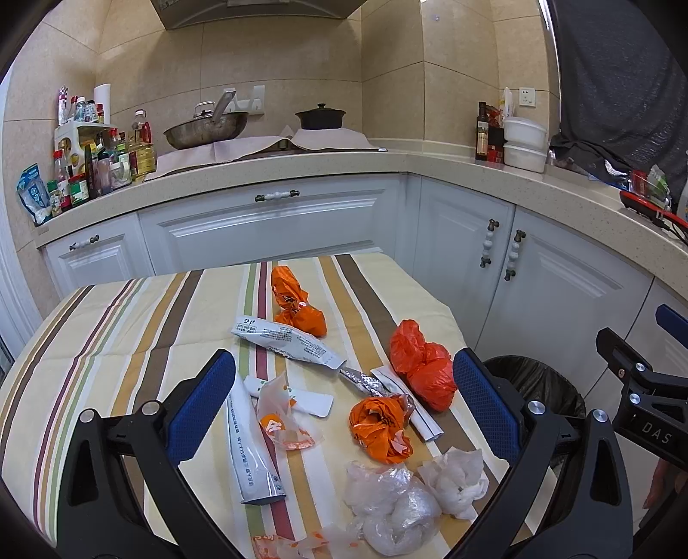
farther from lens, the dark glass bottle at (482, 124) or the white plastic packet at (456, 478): the dark glass bottle
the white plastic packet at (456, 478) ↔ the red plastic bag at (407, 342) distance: 5.2 inches
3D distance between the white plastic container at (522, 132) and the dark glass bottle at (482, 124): 6.1 inches
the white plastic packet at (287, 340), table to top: 1.3 inches
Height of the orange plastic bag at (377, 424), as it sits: 1.6 inches
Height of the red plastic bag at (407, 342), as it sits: 1.7 inches
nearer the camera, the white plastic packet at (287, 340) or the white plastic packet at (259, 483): the white plastic packet at (259, 483)
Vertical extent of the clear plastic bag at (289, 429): 1.8 inches
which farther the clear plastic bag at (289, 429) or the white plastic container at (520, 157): the white plastic container
